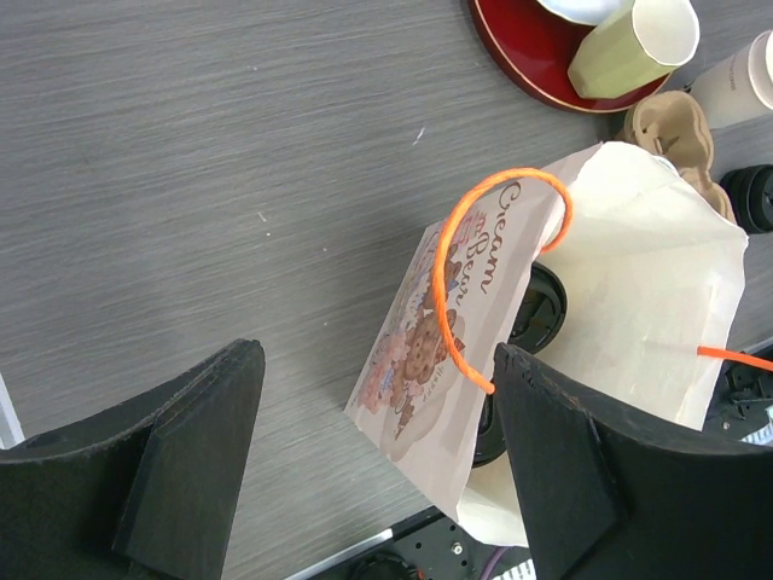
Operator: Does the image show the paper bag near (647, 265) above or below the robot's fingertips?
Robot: The paper bag near (647, 265) appears above the robot's fingertips in the image.
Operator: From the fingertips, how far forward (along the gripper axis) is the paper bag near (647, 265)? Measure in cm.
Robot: Looks like 13.8 cm.
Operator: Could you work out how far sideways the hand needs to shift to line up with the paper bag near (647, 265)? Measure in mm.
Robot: 183 mm right, more or less.
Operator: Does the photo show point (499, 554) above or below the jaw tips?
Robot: Point (499, 554) appears below the jaw tips in the photo.
